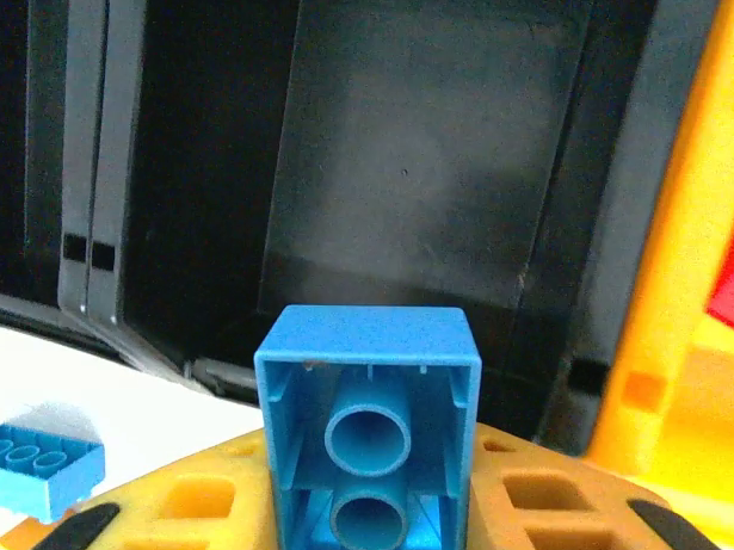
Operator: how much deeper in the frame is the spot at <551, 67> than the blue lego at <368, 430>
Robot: The spot at <551, 67> sits deeper in the scene than the blue lego at <368, 430>, by 7.5 cm.
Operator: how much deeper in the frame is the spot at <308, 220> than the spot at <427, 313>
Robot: The spot at <308, 220> sits deeper in the scene than the spot at <427, 313>, by 10.0 cm.
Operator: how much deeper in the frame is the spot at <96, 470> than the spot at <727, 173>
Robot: The spot at <96, 470> sits deeper in the scene than the spot at <727, 173>, by 14.3 cm.
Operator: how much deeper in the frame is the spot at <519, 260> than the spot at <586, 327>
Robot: The spot at <519, 260> sits deeper in the scene than the spot at <586, 327>, by 7.4 cm.
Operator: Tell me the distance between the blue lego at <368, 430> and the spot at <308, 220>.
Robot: The straight-line distance between the blue lego at <368, 430> and the spot at <308, 220> is 11.4 cm.
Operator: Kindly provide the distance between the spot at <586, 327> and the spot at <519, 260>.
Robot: The vector from the spot at <586, 327> to the spot at <519, 260> has a length of 7.7 cm.
